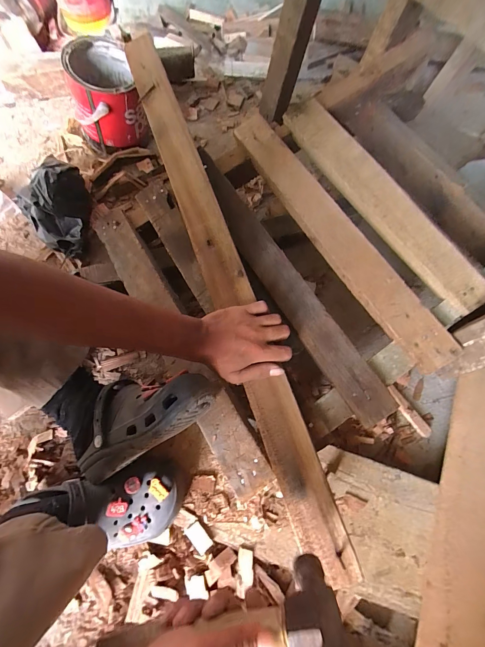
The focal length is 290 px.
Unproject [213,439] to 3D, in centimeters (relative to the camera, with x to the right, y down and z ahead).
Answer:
(-4.3, 17.1, 42.7)

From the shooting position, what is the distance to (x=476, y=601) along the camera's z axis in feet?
1.360

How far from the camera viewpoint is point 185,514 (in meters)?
0.450

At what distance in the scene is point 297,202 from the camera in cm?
47.6

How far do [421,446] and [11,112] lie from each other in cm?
122.1

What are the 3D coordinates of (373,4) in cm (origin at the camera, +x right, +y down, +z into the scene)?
(38.3, -93.4, 84.9)

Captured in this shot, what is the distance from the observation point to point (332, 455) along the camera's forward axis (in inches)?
19.01

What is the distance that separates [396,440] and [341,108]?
24.73 inches

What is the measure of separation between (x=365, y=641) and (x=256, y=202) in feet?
2.655

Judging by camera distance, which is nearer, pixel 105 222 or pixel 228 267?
pixel 228 267

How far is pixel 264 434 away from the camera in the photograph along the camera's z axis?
38.0 centimetres

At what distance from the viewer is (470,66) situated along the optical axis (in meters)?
0.663

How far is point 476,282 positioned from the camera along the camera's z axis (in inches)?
15.88

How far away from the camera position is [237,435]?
422mm

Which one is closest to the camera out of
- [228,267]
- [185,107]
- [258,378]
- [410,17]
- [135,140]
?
[258,378]

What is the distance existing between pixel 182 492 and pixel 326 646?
29.8cm

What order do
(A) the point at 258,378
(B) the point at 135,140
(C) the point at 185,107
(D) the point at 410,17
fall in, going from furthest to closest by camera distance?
(C) the point at 185,107, (B) the point at 135,140, (D) the point at 410,17, (A) the point at 258,378

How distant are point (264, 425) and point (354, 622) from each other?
0.342 metres

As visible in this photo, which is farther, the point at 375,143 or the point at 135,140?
the point at 135,140

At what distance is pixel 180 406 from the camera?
13.14 inches

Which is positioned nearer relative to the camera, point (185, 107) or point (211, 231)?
point (211, 231)

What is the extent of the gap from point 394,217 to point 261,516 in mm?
505

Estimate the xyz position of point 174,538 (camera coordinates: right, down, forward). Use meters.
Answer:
(-0.107, 0.338, 0.456)
